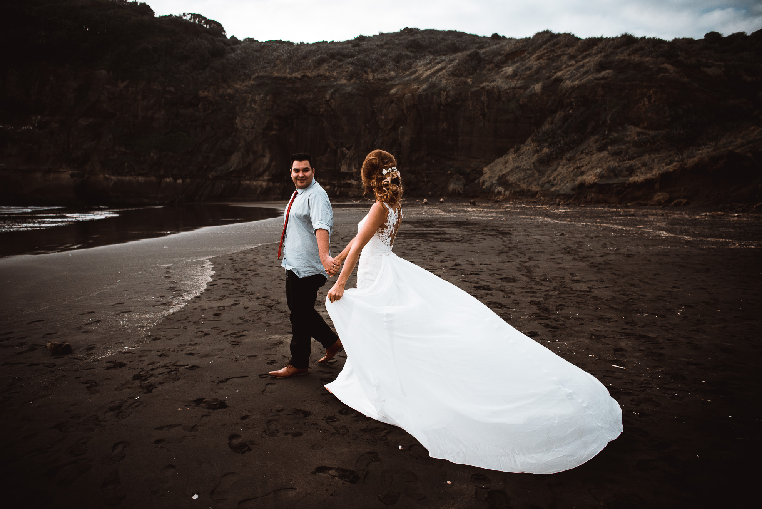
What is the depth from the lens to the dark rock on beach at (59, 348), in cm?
408.2
